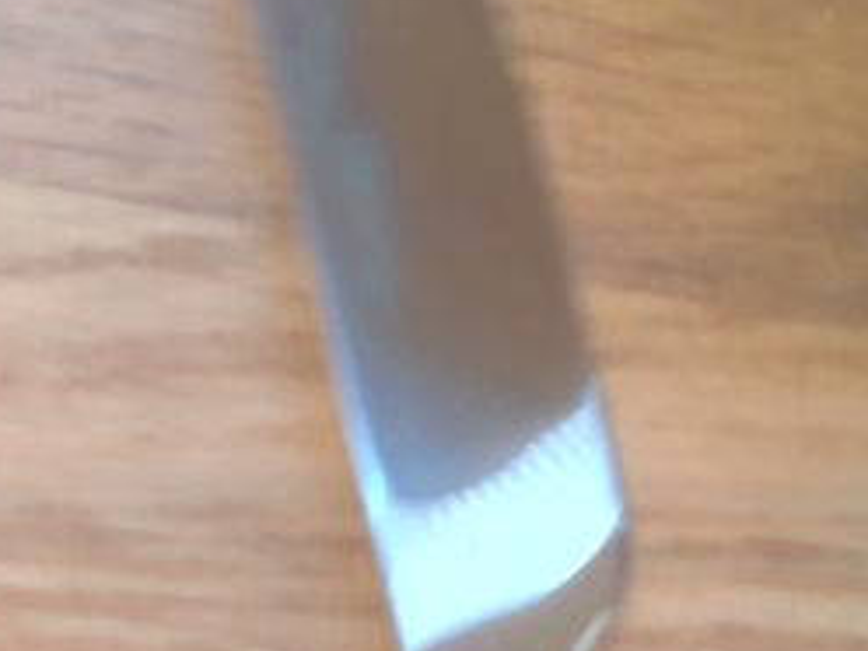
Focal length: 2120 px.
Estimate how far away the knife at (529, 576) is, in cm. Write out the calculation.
True span ≈ 1.8 cm
Edge pixels: (391, 602), (625, 558)
Span in the image = √((625 - 391)² + (602 - 558)²) = 238 px
Distance from the camera = focal length · true span / span in the image = 2120 · 1.8 / 238 = 16.0 cm
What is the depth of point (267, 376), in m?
0.16
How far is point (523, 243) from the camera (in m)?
0.16
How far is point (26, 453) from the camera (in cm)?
15.7
